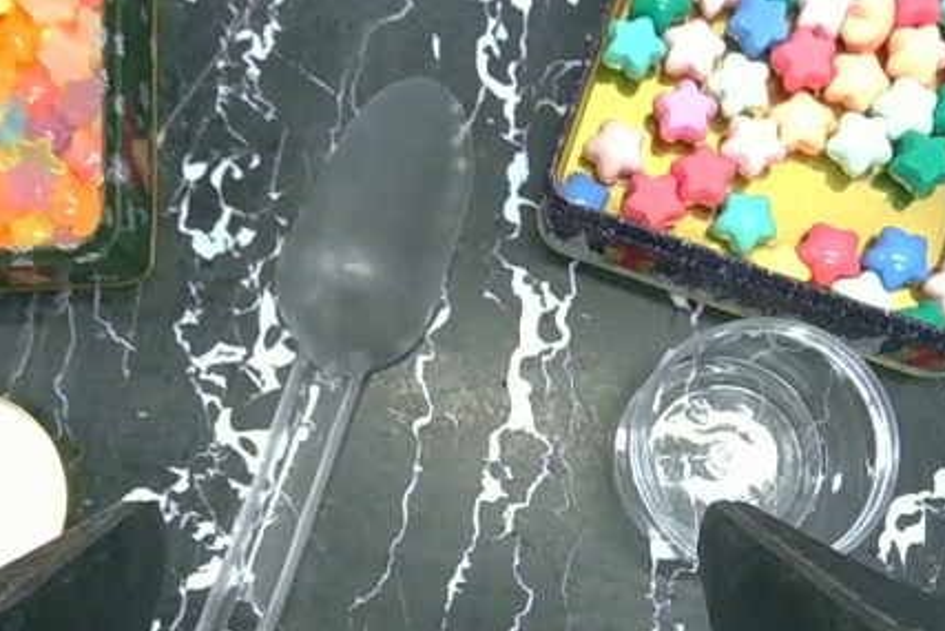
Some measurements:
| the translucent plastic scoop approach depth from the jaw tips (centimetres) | 18.1 |
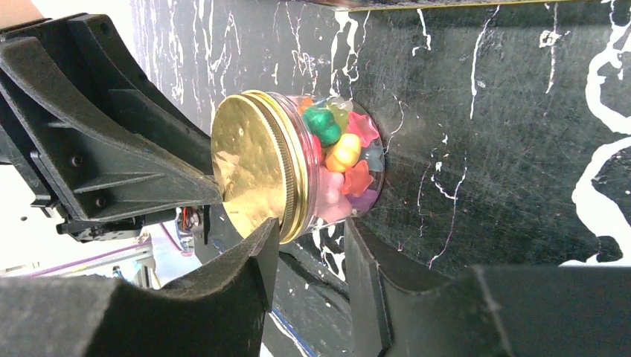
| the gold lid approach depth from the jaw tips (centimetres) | 3.0 |
